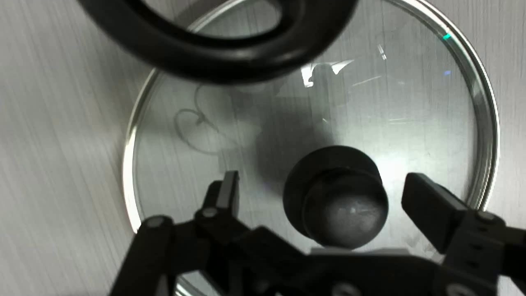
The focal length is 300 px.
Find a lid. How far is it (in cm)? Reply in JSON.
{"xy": [389, 98], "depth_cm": 19.9}
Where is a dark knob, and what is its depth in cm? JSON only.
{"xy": [335, 196], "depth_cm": 14.9}
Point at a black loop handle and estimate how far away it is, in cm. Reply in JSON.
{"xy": [254, 58], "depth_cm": 7.6}
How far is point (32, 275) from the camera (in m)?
0.203
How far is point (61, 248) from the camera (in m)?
0.200
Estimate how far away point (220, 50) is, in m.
0.074
